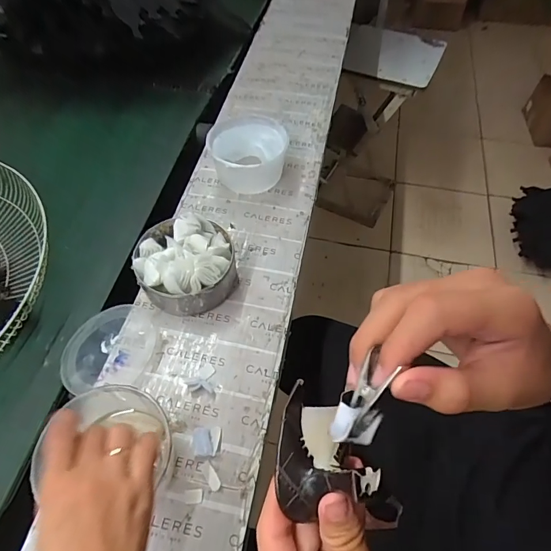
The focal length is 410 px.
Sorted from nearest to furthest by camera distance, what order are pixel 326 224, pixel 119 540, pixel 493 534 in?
pixel 119 540, pixel 493 534, pixel 326 224

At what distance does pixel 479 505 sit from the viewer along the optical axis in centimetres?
32.1

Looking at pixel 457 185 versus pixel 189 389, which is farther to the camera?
pixel 457 185

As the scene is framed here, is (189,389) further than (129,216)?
No

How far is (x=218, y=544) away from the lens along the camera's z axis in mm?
370

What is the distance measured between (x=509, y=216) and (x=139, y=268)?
1.683 m

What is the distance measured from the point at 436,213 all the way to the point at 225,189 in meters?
1.371

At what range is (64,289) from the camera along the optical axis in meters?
0.582

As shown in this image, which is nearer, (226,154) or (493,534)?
(493,534)

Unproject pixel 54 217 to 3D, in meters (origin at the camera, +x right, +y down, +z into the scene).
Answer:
(-0.321, -0.084, 0.586)

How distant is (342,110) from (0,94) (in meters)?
1.079

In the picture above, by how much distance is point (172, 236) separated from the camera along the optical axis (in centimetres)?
52.4

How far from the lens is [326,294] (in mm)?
1582

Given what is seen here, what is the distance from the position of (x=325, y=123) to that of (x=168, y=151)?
0.285m

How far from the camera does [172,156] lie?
0.704 meters

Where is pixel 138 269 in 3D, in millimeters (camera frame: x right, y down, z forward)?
(-161, -7, 473)

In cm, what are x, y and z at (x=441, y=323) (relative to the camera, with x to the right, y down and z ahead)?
(7.6, 2.2, 18.6)

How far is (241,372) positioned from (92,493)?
0.220 metres

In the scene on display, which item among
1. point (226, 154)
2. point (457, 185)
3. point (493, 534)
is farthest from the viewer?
point (457, 185)

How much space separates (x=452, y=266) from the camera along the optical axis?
5.388 ft

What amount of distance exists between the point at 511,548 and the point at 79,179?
28.18 inches

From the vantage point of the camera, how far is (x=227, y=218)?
1.934 ft

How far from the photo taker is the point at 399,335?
0.192 m
